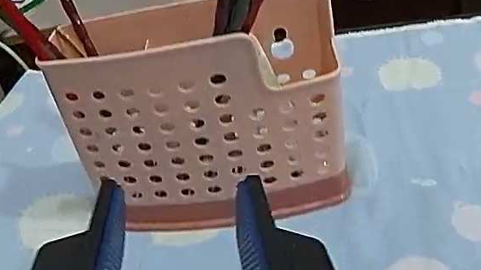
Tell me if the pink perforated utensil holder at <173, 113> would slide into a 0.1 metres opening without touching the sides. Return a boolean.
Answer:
false
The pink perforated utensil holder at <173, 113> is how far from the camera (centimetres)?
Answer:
32.5 centimetres
